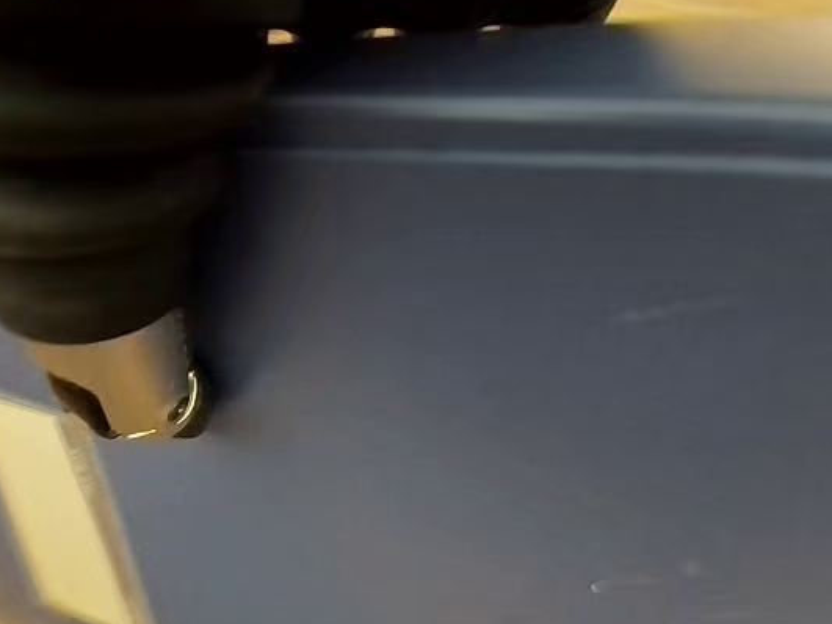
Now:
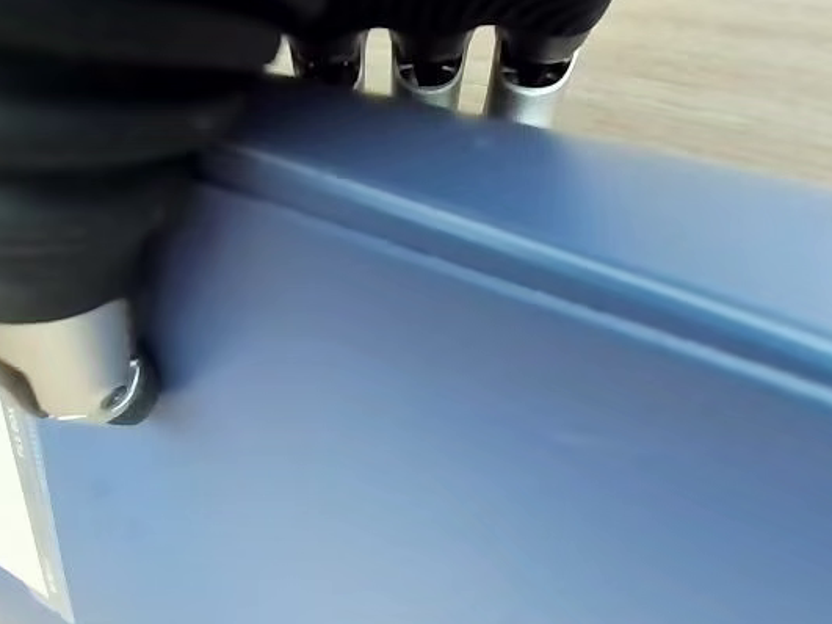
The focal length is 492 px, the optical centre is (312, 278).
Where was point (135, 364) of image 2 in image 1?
on the gripper
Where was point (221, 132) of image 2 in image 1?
on the gripper
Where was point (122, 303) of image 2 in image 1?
on the gripper
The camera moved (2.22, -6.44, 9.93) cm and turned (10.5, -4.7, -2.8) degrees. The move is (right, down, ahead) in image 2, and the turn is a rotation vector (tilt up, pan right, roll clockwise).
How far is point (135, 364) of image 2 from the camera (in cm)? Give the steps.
In image 1: it moves with the camera, so can't triangulate
Depth by eye ≈ 9.6 cm
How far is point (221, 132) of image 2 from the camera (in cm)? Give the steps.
In image 1: it moves with the camera, so can't triangulate
Depth by eye ≈ 7.4 cm
